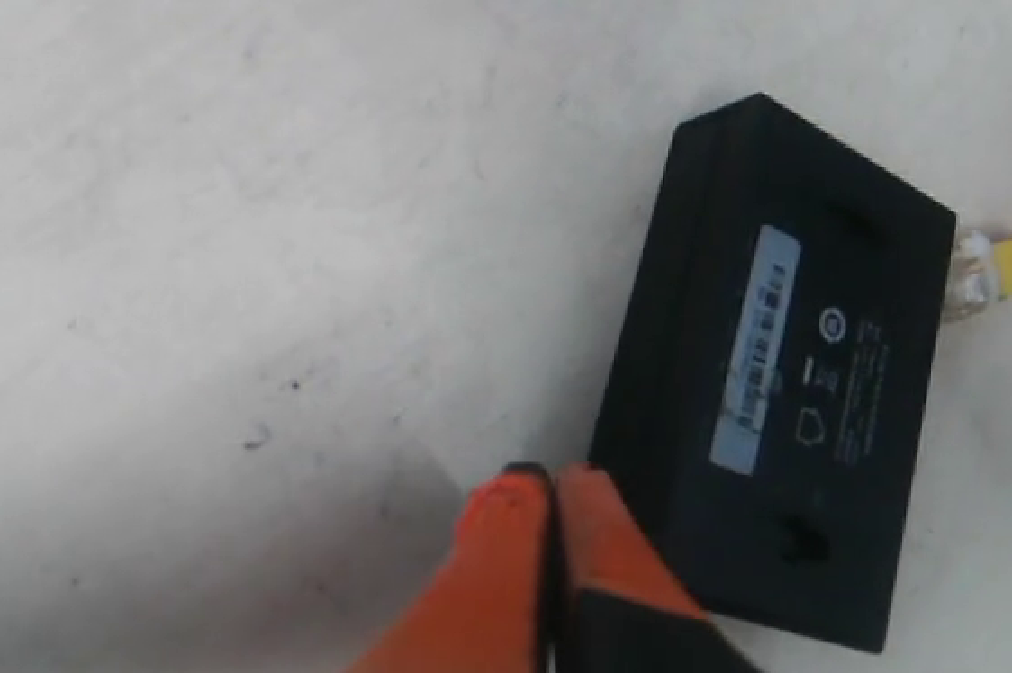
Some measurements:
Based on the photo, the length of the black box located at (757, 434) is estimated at 3.0 inches.
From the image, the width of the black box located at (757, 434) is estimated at 2.1 inches.
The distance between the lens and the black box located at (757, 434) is 5.2 inches.
